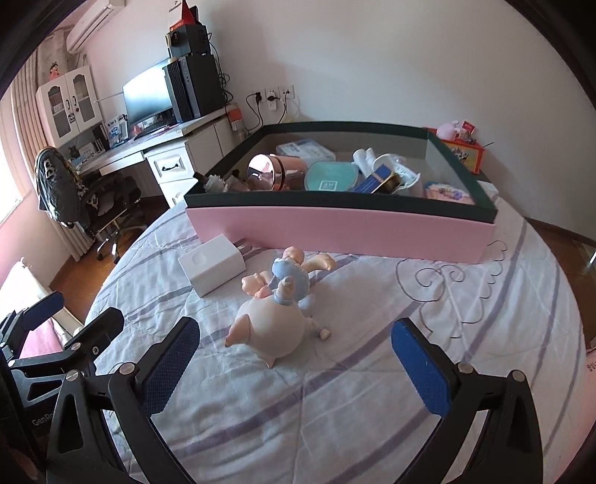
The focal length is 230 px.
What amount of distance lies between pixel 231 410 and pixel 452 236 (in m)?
0.20

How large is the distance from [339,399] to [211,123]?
1277mm

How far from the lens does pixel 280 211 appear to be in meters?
0.18

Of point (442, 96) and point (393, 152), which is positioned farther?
point (442, 96)

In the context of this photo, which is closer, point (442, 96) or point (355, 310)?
point (355, 310)

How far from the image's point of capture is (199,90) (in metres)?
0.88

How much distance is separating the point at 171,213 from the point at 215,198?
0.473 ft

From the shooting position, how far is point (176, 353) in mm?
81

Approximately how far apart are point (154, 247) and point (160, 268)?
0.152 ft

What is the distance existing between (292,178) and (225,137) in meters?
1.15

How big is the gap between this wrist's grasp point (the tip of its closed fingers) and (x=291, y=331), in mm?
10

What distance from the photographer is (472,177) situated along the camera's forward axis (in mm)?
165

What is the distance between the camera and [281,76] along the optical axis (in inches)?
39.46

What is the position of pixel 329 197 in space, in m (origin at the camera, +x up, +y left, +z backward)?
(0.042, -0.026, -0.162)

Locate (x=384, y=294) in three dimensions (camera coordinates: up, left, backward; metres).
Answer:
(-0.029, -0.068, -0.161)

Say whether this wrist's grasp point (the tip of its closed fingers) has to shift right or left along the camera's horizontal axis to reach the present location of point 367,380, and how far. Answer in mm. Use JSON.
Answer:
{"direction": "right", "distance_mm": 43}

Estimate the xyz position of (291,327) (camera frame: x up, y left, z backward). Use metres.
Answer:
(-0.039, 0.001, -0.120)

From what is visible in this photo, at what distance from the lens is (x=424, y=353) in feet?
0.24

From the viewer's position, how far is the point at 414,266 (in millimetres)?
174

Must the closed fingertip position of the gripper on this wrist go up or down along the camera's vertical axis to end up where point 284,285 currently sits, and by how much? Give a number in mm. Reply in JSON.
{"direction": "up", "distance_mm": 21}

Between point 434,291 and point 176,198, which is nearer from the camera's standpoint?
point 434,291

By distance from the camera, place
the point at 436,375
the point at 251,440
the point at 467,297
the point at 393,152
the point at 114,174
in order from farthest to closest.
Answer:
the point at 114,174 → the point at 393,152 → the point at 467,297 → the point at 251,440 → the point at 436,375

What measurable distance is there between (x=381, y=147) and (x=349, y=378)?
337 millimetres

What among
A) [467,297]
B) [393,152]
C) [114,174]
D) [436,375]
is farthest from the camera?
[114,174]

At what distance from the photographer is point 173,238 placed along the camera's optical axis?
242 mm

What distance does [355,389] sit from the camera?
116 mm

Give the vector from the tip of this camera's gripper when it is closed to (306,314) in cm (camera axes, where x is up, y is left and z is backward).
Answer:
(-0.5, -0.8, -3.1)
